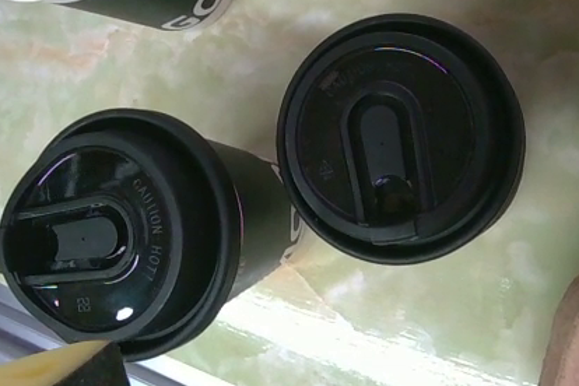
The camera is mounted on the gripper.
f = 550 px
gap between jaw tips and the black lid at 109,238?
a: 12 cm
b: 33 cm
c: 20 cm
a
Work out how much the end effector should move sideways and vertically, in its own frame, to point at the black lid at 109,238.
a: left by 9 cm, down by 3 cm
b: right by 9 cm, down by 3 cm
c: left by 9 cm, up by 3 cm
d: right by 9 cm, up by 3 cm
a
